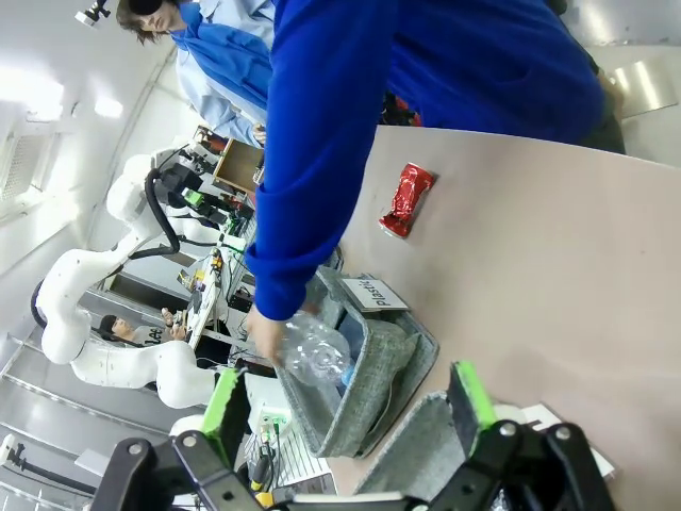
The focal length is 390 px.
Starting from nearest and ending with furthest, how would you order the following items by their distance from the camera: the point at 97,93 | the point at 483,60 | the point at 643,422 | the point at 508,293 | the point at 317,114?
1. the point at 643,422
2. the point at 317,114
3. the point at 508,293
4. the point at 483,60
5. the point at 97,93

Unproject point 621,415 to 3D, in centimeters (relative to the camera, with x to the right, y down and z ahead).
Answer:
(24.1, 13.1, 25.0)

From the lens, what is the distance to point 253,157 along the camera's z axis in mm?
2508

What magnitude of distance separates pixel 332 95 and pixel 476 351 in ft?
1.074

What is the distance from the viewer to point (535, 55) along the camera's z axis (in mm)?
507

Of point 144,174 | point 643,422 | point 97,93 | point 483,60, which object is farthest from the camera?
point 97,93

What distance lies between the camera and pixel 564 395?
0.310 metres

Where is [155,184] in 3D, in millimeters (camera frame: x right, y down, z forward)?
(-399, -168, 756)

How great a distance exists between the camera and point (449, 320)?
19.23 inches

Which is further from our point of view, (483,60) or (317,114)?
(483,60)

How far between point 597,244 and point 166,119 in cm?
579.5

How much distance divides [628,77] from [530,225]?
1.326 metres

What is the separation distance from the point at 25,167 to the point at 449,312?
122.11 inches

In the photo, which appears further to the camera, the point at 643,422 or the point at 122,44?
the point at 122,44

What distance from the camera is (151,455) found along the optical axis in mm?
88

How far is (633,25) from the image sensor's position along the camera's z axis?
107.7cm

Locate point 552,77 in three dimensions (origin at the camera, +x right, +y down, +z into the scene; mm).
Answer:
(352, -308, 521)

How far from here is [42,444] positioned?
239.1 cm

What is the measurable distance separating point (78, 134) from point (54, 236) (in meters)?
1.140

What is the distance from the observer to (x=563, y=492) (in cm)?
7.4

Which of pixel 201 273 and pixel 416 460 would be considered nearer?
pixel 416 460

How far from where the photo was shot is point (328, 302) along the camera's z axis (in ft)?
2.380

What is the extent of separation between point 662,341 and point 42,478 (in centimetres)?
363.1
